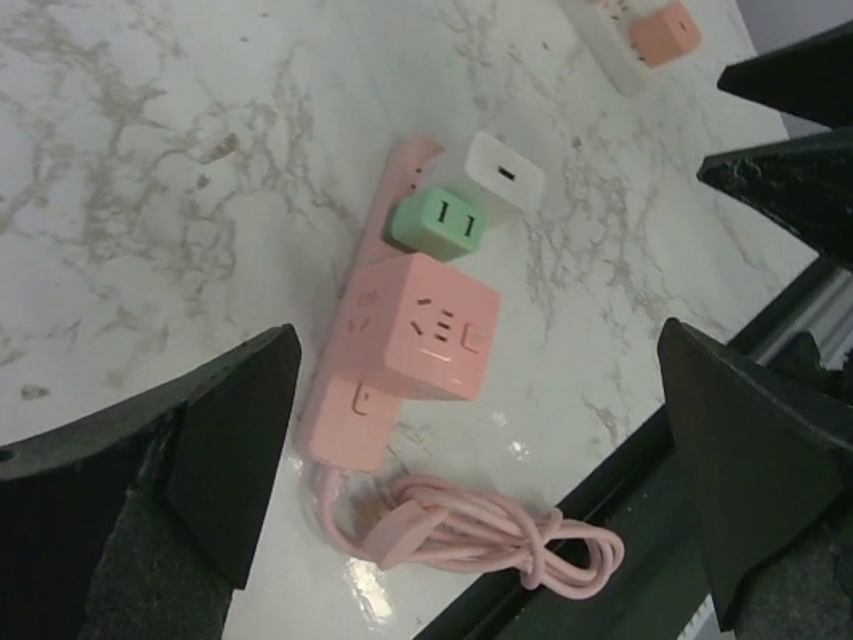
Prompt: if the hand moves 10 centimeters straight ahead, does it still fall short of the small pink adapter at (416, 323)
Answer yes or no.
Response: No

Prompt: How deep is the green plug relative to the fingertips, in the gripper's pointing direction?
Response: 14.7 centimeters

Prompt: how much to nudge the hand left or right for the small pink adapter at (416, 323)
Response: 3.0 centimeters left

